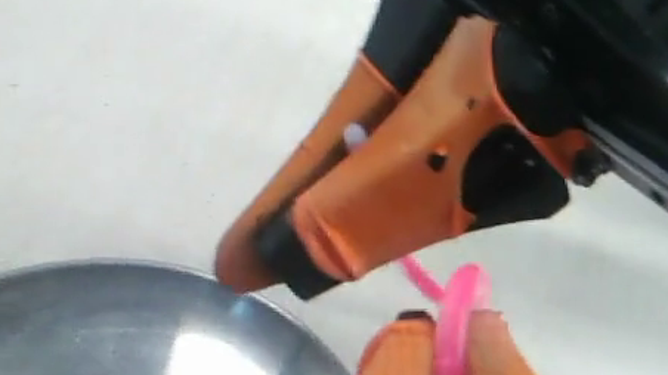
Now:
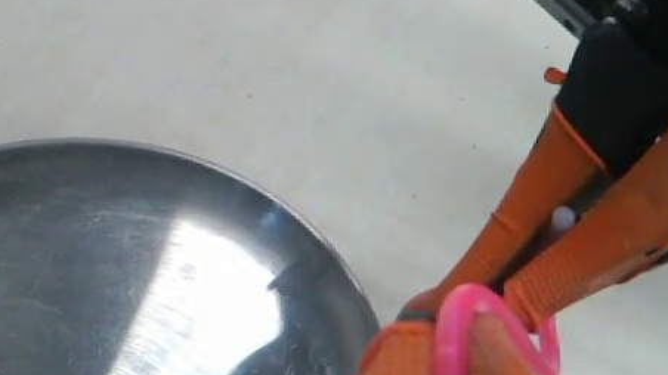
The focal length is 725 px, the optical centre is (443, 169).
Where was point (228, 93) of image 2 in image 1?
[192, 195]
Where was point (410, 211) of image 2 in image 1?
[385, 280]
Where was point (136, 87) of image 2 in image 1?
[102, 204]
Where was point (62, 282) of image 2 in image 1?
out of view
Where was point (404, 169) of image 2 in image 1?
hidden
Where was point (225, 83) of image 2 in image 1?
[188, 186]
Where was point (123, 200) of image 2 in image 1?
[101, 316]
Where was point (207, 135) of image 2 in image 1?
[176, 238]
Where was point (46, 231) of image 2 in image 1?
[29, 359]
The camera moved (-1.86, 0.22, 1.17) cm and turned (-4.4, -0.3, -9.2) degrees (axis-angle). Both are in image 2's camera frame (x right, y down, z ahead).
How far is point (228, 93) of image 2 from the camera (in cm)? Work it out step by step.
In image 1: (192, 195)
Lens distortion: small
With the camera's turn undone = (192, 195) rotated by (4.4, 0.3, 9.2) degrees = (199, 99)
Shift in x = 199 - 228 = -29 px
Pixels from centre = 199 - 443 = -244 px
Depth = (focal length × move right - pixels from centre × move ahead) / shift = (725 × (-1.86) - (-244) × 1.17) / (-29) = (-1348.5 - (-285.48)) / (-29) = -1063.02 / (-29) = 36.7 cm
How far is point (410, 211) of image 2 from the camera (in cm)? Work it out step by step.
In image 1: (385, 280)
Lens distortion: small
With the camera's turn undone = (385, 280) rotated by (4.4, 0.3, 9.2) degrees = (377, 214)
Shift in x = 377 - 410 = -33 px
Pixels from centre = 377 - 443 = -66 px
Depth = (focal length × move right - pixels from centre × move ahead) / shift = (725 × (-1.86) - (-66) × 1.17) / (-33) = (-1348.5 - (-77.22)) / (-33) = -1271.28 / (-33) = 38.5 cm
